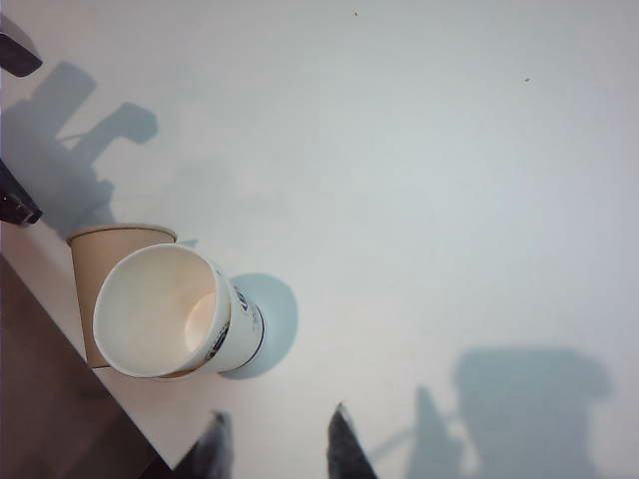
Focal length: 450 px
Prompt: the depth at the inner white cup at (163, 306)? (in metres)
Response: Approx. 0.317 metres

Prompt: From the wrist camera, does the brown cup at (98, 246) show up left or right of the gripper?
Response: Left

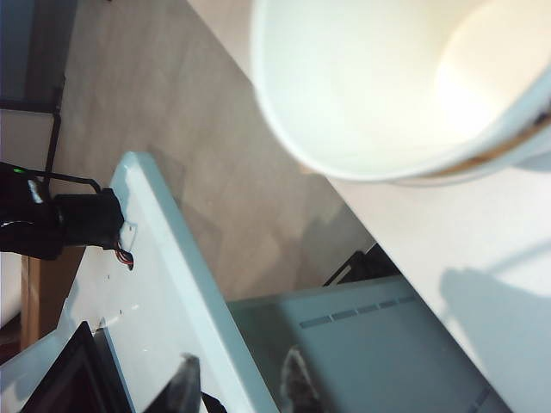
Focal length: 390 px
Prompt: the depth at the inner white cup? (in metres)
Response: Approx. 0.175 metres

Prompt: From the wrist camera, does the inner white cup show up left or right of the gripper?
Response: Right

